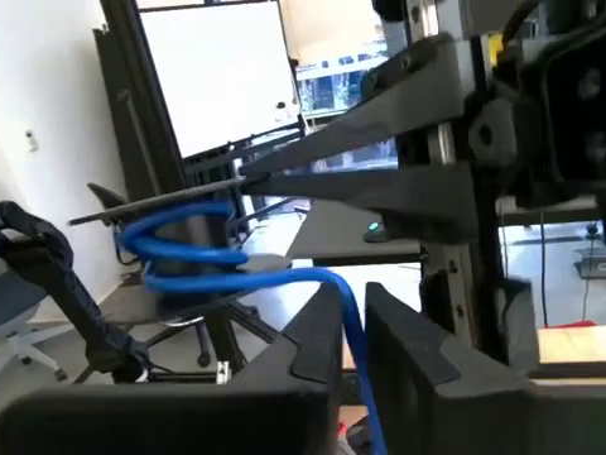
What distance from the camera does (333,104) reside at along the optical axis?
3.332 m

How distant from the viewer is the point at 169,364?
2.152 meters

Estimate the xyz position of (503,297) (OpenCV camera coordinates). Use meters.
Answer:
(0.076, 0.027, 0.152)

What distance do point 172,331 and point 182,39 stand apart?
179.7cm

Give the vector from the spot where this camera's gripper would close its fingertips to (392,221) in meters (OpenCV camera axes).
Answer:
(0.022, -0.021, 0.054)

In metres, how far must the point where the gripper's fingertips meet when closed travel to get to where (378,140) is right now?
0.060

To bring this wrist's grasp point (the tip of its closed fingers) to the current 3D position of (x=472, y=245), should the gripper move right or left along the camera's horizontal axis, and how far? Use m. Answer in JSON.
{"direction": "right", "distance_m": 0.054}

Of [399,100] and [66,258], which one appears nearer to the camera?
[399,100]

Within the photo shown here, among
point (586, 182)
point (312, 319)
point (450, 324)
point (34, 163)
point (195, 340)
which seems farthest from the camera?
point (34, 163)

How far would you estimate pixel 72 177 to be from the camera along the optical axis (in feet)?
9.108

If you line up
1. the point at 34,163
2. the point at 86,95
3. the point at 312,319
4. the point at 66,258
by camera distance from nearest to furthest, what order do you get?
the point at 312,319 → the point at 66,258 → the point at 34,163 → the point at 86,95

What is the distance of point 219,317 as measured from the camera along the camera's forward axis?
704 millimetres

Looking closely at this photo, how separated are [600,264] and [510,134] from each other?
264.4cm

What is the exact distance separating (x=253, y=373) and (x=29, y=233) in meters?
0.689

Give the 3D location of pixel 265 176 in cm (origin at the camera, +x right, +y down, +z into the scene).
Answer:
(-1.3, -1.8, 14.3)

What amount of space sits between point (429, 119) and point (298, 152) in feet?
0.152

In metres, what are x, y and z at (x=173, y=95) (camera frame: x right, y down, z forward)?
(-0.821, -0.841, 2.611)

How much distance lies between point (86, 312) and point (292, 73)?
9.175 ft

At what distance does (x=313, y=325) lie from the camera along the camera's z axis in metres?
0.077

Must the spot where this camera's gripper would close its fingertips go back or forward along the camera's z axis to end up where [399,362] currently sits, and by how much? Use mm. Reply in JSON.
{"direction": "back", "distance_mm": 37}

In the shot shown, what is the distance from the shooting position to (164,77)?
8.386 ft

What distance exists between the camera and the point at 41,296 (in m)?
2.291

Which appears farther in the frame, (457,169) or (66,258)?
(66,258)

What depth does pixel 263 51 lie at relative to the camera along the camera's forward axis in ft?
9.665

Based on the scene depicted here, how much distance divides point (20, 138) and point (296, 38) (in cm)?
201.5

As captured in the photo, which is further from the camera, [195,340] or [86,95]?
[86,95]

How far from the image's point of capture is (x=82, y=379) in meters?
2.163
